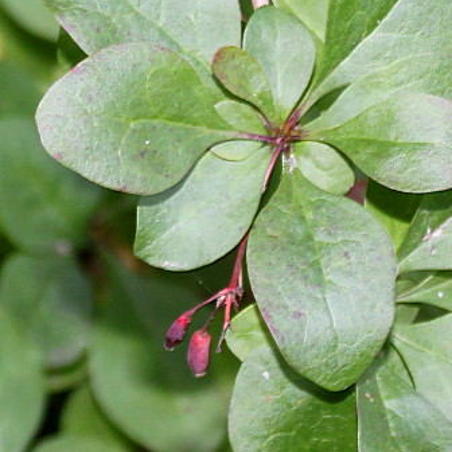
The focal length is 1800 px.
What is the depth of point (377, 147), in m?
0.24
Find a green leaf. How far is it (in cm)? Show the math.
Pixel: (323, 281)
Opposite edges: (293, 171), (347, 384)
Span in the image = sqrt((347 - 293)^2 + (384 - 171)^2) = 220 px
Actual span ≈ 2.8 cm
Depth = focal length * actual span / span in the image = 1800 * 2.8 / 220 = 22.9 cm
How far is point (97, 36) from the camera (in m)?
0.24
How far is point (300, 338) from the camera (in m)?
0.23
